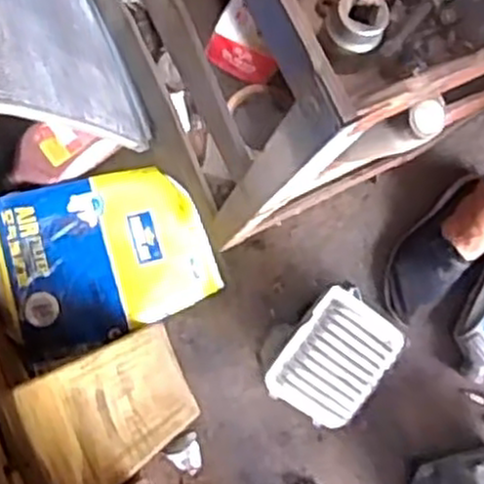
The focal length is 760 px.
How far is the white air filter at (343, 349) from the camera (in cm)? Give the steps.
Edge pixels: (359, 293), (278, 401)
True size ≈ 20.9 cm
Size in the image = √((359 − 278)² + (401 − 293)²) = 135 px
Depth = focal length × true size / size in the image = 760 × 20.9 / 135 = 117.7 cm
